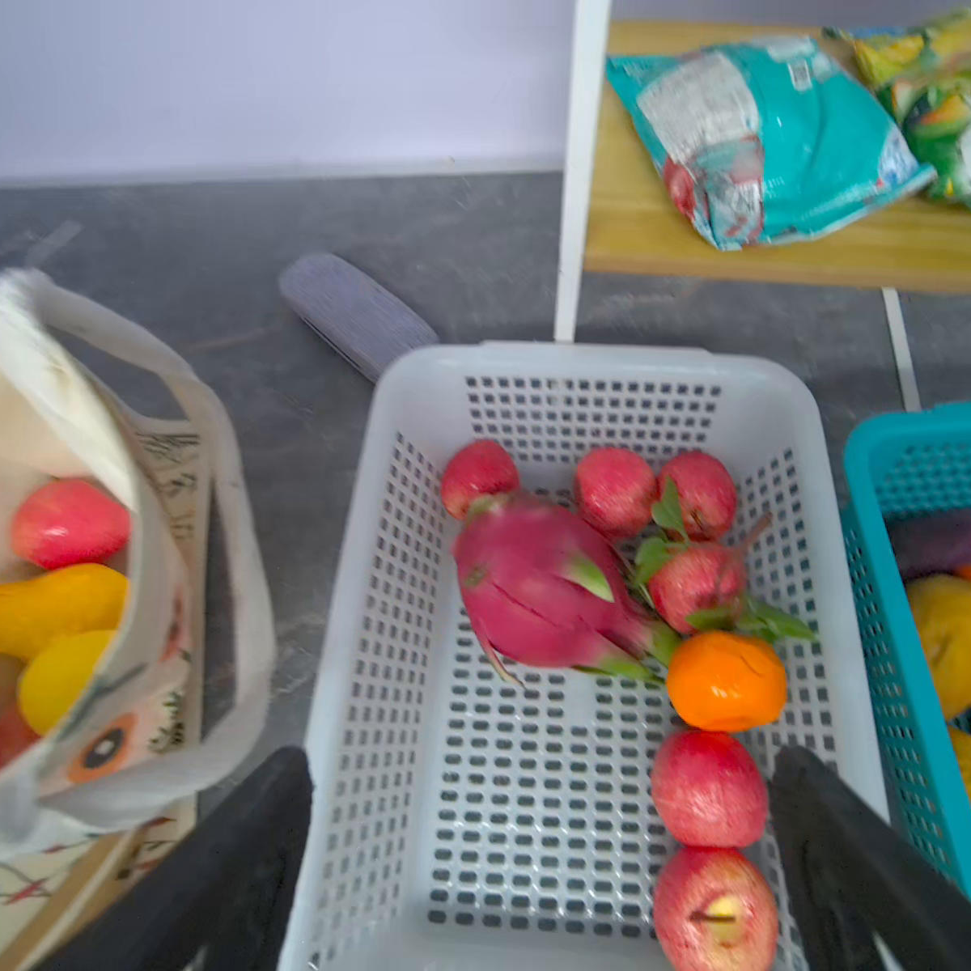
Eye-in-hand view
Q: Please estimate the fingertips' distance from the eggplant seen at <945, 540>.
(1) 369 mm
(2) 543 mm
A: (1)
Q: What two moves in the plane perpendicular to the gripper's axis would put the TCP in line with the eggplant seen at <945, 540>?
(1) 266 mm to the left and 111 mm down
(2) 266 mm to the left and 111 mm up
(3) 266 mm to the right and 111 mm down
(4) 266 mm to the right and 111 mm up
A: (3)
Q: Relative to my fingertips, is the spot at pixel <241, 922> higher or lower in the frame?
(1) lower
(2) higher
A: (1)
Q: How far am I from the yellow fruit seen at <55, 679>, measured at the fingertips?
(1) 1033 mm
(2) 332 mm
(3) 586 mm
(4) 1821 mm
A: (2)
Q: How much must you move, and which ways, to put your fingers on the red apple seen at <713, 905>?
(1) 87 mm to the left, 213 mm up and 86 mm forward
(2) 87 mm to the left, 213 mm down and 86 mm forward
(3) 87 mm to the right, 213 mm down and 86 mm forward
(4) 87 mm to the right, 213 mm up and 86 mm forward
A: (3)
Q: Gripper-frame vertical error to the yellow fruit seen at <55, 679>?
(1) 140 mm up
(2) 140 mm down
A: (2)
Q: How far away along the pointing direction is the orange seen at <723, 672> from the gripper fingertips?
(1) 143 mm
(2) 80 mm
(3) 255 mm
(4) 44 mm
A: (1)
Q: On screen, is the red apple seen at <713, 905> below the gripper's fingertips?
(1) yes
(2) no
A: (1)
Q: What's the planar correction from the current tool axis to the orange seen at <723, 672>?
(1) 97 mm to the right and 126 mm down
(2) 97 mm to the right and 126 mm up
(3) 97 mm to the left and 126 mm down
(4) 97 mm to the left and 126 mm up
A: (1)
